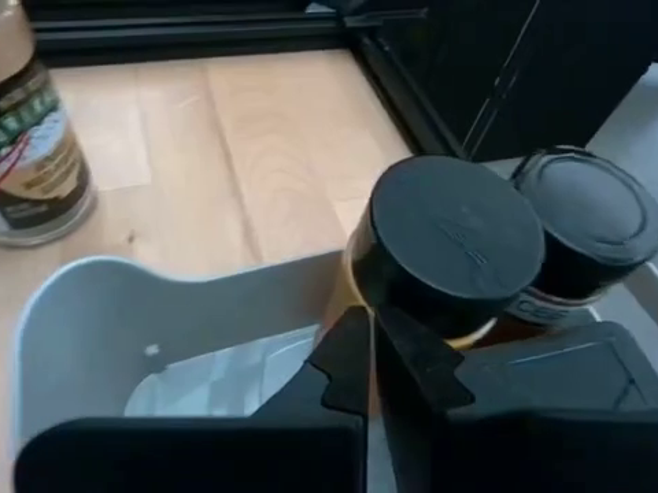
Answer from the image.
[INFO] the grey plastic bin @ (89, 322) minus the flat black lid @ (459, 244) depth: 29 millimeters
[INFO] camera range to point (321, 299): 192 millimeters
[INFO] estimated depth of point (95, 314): 136 millimeters
